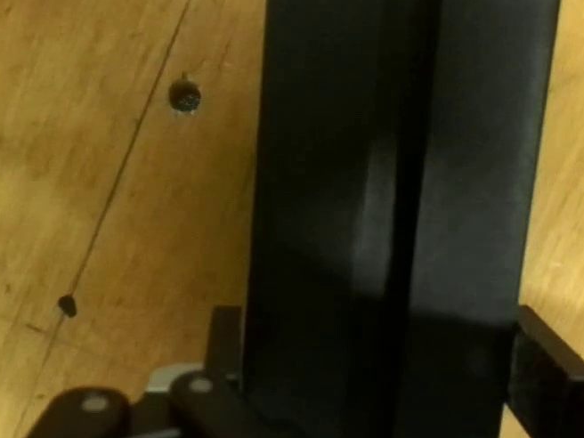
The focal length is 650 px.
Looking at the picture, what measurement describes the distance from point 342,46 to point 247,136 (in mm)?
51

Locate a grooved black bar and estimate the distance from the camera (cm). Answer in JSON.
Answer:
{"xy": [324, 157], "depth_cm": 15.1}

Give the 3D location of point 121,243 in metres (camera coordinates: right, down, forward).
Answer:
(-0.050, 0.007, 0.188)

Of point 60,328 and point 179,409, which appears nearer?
point 179,409

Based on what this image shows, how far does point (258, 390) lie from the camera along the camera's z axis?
15.6 cm

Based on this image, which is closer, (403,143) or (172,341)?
(403,143)

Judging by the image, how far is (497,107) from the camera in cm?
15.2

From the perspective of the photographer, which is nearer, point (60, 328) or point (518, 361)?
point (518, 361)

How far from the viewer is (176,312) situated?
190 millimetres

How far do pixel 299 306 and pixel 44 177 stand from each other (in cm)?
8.7

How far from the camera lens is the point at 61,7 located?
0.610 feet

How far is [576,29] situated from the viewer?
7.70 inches

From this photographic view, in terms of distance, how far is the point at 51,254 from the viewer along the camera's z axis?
187 mm

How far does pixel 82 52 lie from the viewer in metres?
0.187

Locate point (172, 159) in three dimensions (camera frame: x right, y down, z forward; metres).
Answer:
(-0.035, -0.017, 0.189)

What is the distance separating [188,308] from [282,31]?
8.5 centimetres

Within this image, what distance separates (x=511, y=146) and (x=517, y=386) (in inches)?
2.19

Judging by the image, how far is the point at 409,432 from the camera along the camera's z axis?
16.0cm
